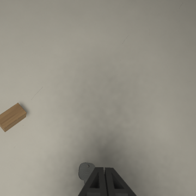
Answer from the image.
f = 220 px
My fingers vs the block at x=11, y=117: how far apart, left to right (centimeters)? Roughly 10.6cm to the left.
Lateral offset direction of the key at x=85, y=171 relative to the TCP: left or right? Should be left.
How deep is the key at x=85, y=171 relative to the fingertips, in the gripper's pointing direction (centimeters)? Something like 15.4cm.
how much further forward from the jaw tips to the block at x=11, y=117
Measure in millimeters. Roughly 156mm ahead of the tips.
